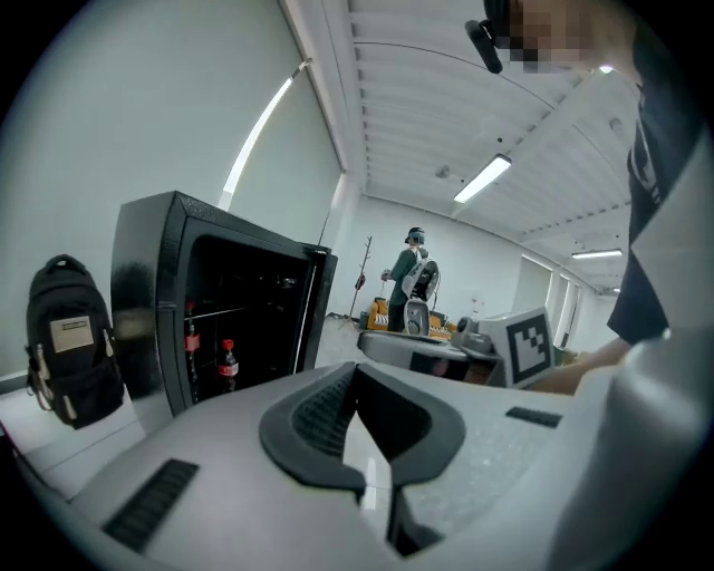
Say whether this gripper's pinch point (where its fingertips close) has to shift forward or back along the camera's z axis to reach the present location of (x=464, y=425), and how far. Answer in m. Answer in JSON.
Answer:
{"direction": "back", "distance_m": 0.062}

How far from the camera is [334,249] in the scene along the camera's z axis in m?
2.639

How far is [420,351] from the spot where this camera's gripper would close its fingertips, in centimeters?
5.6

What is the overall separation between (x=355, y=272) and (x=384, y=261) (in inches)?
26.18

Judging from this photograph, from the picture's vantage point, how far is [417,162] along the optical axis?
227.3 centimetres

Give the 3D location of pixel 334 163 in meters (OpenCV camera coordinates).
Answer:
(-0.327, -1.730, 2.139)

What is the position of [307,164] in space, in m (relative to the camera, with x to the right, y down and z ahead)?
(-0.510, -1.222, 1.500)

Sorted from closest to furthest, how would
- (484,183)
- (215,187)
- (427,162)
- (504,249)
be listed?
(215,187) < (484,183) < (427,162) < (504,249)

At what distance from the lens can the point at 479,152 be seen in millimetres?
1586

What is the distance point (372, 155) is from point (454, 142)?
132.5 centimetres

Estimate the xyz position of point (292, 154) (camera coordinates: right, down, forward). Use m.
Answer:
(-0.557, -1.120, 1.214)

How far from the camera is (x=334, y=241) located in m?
2.607

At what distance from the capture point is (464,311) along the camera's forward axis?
3.389 m

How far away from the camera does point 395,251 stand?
11.611 ft

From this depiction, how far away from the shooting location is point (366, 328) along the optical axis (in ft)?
10.644

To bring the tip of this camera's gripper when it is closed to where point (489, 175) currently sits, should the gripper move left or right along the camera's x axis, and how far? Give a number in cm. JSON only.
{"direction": "right", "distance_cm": 157.7}

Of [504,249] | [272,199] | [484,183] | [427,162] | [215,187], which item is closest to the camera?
[215,187]

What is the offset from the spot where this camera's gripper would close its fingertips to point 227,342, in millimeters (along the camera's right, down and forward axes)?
(-347, 106, 254)

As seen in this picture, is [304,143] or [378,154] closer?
[304,143]

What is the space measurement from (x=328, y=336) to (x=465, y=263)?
328.0cm

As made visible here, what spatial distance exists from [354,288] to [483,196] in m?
3.148

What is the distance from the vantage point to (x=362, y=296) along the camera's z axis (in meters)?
3.572

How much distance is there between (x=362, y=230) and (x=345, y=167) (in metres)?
1.387

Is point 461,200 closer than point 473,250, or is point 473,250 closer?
point 461,200

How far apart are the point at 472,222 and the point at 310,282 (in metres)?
4.232

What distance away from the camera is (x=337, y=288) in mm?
3575

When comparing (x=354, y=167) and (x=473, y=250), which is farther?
(x=473, y=250)
